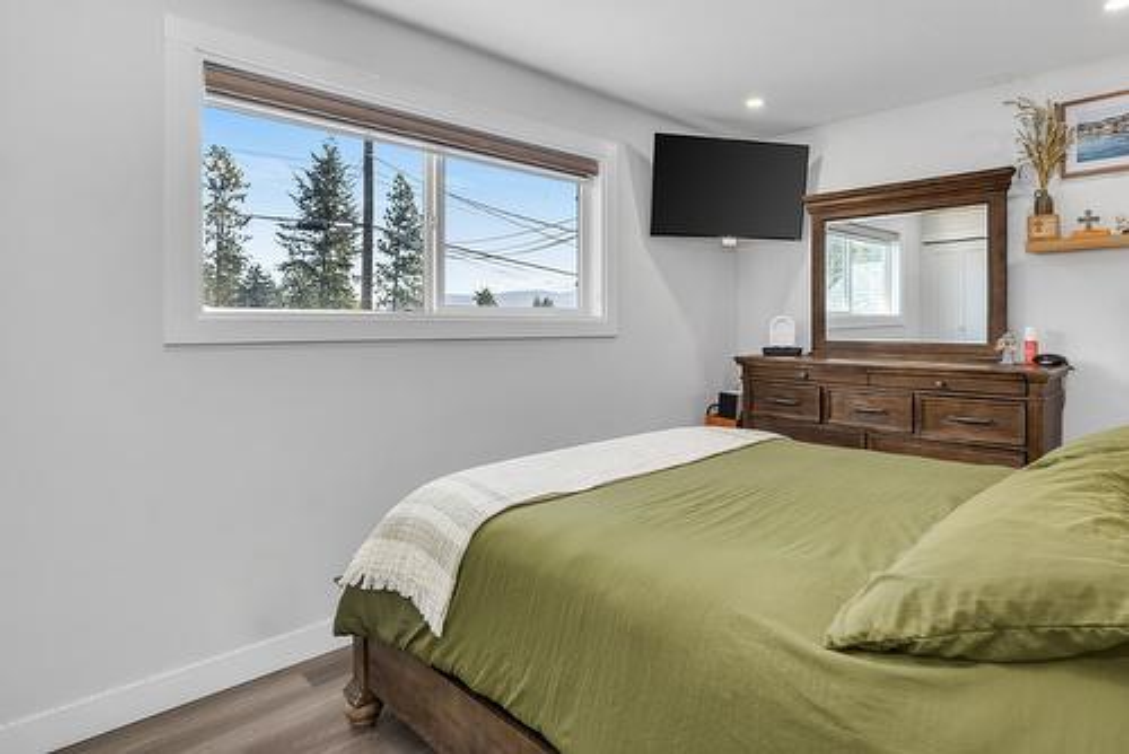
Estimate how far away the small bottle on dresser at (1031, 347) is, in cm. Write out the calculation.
Opposite edges: (1031, 327), (1030, 364)
Actual size ≈ 17.1 cm
Apparent size = sqrt((1031 - 1030)^2 + (364 - 327)^2) = 37 px
Focal length ≈ 680 px
Distance = focal length * actual size / apparent size = 680 * 17.1 / 37 = 314.3 cm
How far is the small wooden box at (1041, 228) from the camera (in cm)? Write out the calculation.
Opposite edges: (1026, 227), (1060, 227)
Actual size ≈ 15.3 cm
Apparent size = 1060 - 1026 = 34 px
Distance = focal length * actual size / apparent size = 680 * 15.3 / 34 = 306.0 cm
